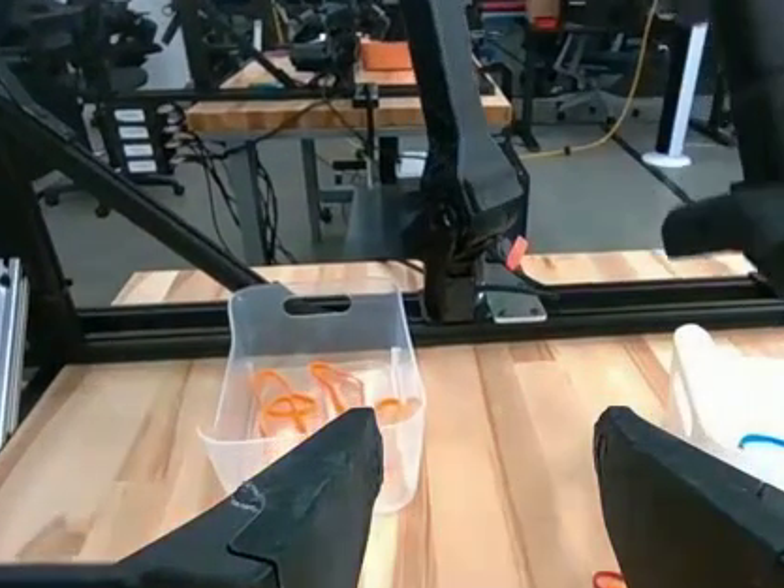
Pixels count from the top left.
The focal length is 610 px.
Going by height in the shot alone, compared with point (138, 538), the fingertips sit higher.
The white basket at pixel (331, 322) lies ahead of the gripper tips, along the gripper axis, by 0.412 m.
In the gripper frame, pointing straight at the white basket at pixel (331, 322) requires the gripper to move down.
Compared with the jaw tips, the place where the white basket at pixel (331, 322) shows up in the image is higher.
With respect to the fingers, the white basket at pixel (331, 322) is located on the left.
